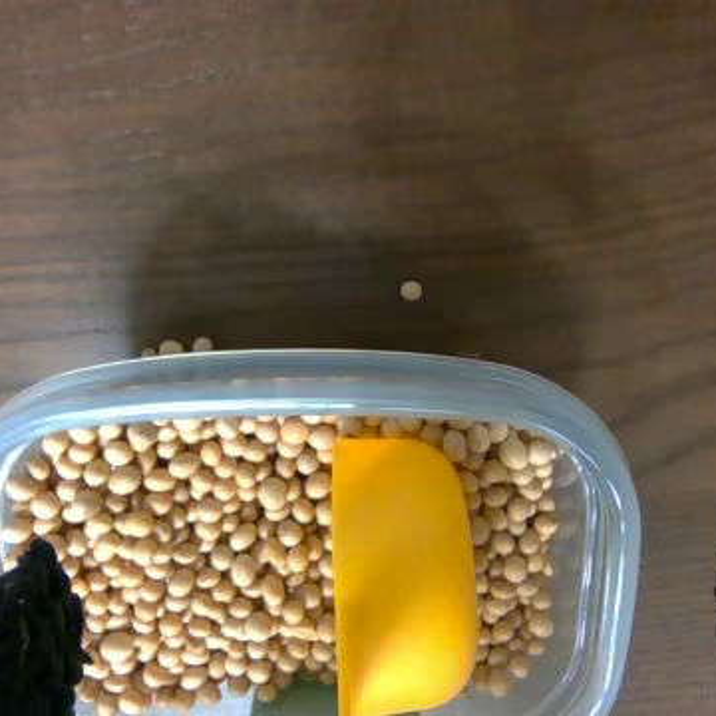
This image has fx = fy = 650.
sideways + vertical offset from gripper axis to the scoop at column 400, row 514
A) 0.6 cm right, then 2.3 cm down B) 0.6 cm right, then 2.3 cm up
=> A) 0.6 cm right, then 2.3 cm down
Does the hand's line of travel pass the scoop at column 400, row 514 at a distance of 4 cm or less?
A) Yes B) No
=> A) Yes
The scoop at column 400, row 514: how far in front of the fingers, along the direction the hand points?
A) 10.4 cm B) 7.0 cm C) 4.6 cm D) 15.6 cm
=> C) 4.6 cm
